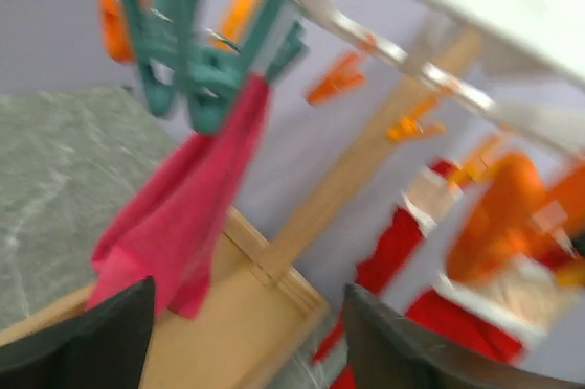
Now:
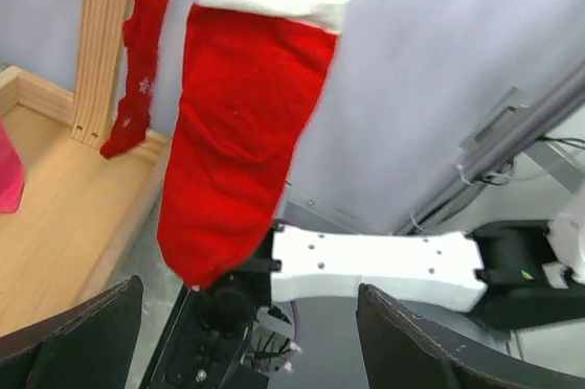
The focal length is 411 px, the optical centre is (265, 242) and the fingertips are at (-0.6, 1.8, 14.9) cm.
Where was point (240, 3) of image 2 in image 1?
[467, 307]
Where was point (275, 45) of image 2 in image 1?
[477, 333]
